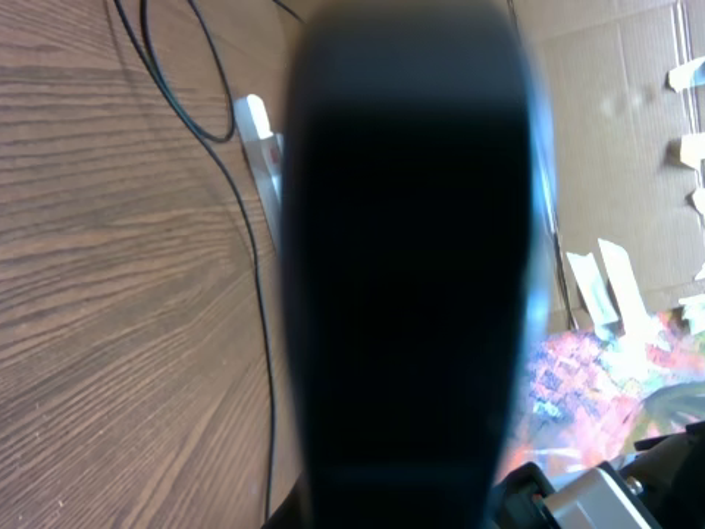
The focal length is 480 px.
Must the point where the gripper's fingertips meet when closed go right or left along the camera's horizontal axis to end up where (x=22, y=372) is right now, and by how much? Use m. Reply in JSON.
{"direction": "left", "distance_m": 0.171}

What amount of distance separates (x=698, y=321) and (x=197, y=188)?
3.529ft

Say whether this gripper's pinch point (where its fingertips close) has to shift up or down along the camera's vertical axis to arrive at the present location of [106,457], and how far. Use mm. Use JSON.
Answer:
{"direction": "down", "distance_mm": 78}

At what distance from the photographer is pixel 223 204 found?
517mm

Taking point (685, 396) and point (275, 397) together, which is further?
point (685, 396)

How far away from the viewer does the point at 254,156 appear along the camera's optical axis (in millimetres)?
606

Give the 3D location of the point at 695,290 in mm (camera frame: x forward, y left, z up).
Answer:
(980, -751, -56)

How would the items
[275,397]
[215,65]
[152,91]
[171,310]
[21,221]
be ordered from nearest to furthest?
[21,221] < [171,310] < [152,91] < [275,397] < [215,65]

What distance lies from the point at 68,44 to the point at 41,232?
0.146 meters

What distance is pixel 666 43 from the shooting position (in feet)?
2.842

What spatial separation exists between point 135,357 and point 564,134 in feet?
2.958

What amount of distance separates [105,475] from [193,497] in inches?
10.30

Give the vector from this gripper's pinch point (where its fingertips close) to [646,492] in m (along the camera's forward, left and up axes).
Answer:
(0.129, -0.140, -0.080)

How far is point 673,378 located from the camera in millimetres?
1036

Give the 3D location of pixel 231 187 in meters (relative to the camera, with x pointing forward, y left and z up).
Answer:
(0.544, 0.134, 0.086)

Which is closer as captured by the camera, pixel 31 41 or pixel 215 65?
pixel 31 41

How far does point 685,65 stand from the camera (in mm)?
870

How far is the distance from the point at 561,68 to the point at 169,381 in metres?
0.907

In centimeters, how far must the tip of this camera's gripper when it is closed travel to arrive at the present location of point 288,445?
47.2

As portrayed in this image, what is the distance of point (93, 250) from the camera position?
1.042 feet

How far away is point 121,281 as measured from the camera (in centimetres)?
33.5

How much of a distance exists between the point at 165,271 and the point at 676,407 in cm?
116.9

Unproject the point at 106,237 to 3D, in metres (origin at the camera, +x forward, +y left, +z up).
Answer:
(0.332, 0.164, 0.018)

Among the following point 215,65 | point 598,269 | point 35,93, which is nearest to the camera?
point 35,93

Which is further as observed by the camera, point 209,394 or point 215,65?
point 215,65

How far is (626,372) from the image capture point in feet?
3.453

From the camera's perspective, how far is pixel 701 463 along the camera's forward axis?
0.208m
